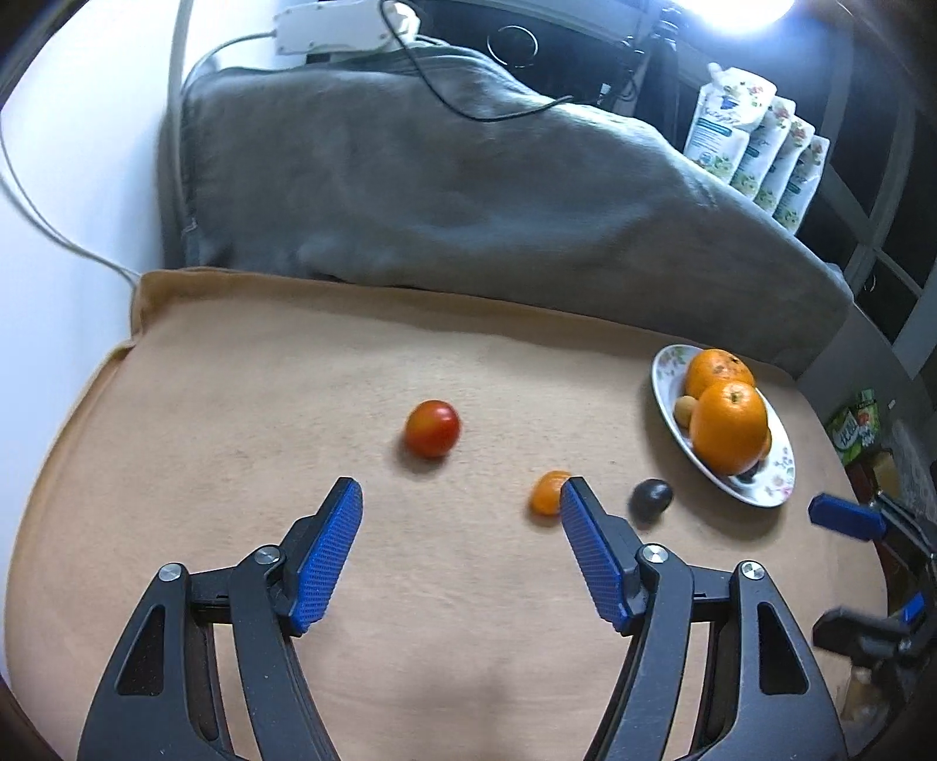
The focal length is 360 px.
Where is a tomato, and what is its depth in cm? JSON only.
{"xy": [434, 426], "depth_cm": 19.1}
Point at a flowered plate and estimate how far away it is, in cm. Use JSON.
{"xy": [668, 376], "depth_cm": 27.8}
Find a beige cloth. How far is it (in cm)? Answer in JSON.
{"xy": [460, 640], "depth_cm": 13.5}
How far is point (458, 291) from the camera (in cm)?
28.5
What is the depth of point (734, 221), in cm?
23.3
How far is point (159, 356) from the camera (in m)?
0.20
